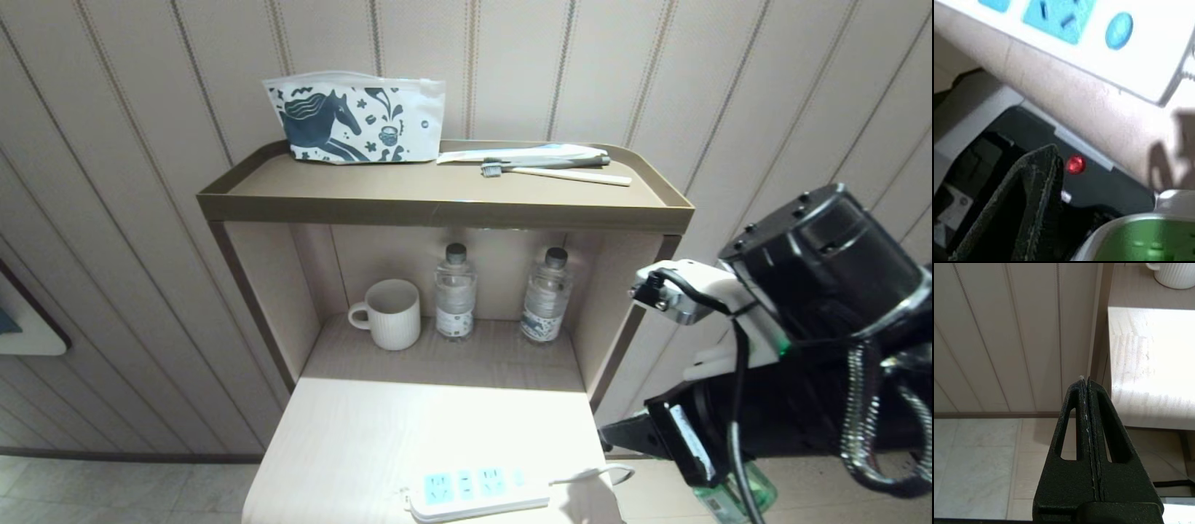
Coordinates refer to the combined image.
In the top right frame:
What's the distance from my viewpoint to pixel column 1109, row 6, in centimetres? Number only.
31.7
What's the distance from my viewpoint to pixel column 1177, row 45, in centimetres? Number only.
31.2
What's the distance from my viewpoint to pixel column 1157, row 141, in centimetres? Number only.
35.1
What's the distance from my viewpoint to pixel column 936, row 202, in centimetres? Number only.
100.8
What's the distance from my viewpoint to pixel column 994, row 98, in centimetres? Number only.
93.7
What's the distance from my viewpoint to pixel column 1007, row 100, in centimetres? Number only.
93.4
